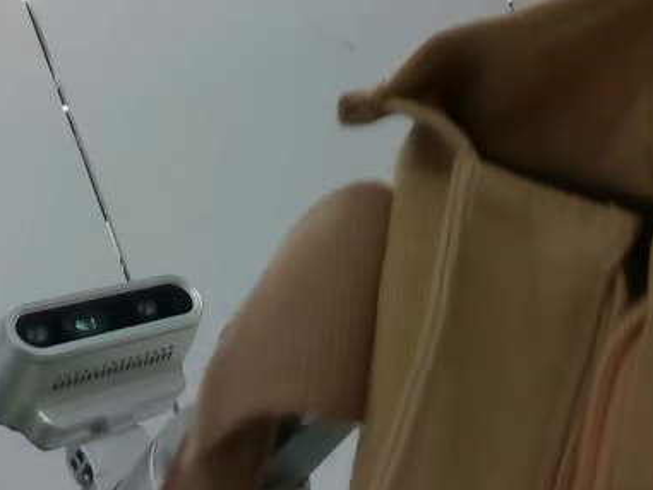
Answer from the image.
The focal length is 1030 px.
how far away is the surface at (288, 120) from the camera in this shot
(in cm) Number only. 86.1
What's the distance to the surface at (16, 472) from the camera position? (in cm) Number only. 77.5
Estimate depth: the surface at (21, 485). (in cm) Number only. 77.6
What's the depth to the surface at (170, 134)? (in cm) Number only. 83.0
